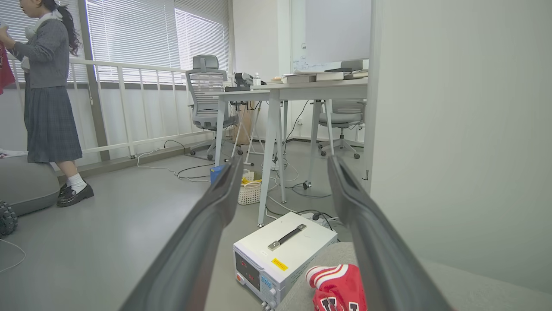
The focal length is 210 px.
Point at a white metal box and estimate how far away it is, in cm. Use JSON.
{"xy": [285, 246], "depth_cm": 77.0}
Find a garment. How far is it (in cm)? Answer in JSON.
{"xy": [338, 287], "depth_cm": 30.3}
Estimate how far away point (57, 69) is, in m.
1.23
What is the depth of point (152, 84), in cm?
238.4
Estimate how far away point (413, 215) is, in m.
0.63
